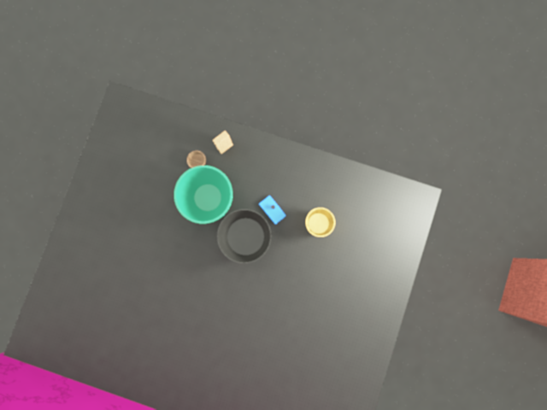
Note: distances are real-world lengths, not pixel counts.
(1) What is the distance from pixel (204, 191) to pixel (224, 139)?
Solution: About 171 millimeters.
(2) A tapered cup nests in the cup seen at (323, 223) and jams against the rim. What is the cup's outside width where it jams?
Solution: About 73 millimeters.
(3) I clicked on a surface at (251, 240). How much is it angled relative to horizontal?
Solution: About 0 deg.
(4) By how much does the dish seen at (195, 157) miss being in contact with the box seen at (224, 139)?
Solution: About 42 millimeters.
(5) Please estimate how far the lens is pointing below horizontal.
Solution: About 84 deg.
